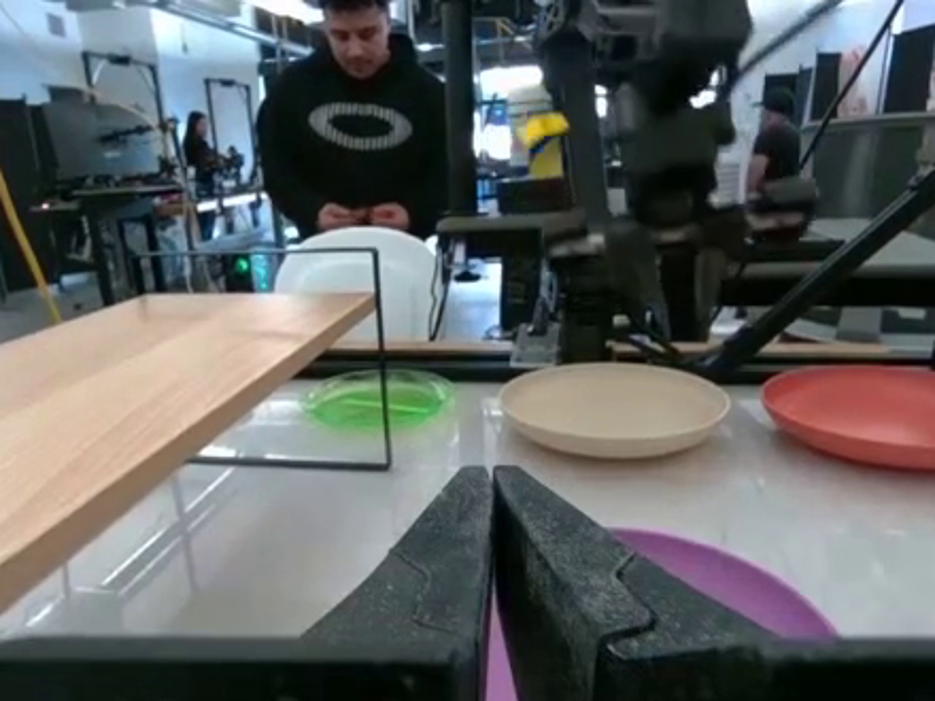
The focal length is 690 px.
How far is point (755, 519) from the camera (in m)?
0.460
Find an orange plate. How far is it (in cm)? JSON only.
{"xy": [880, 415], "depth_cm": 60.4}
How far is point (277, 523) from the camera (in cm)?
49.6
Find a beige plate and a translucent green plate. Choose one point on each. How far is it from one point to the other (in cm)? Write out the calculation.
Beige plate: at (598, 411), depth ~ 65.8 cm
Translucent green plate: at (343, 402), depth ~ 69.5 cm
Gap across the image ~ 24.8 cm
Depth gap = 69.5 - 65.8 = 3.7 cm
Total distance = sqrt(gap across the image**2 + depth gap**2) = sqrt(24.8**2 + 3.7**2) = 25.1 cm
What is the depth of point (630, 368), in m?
0.696
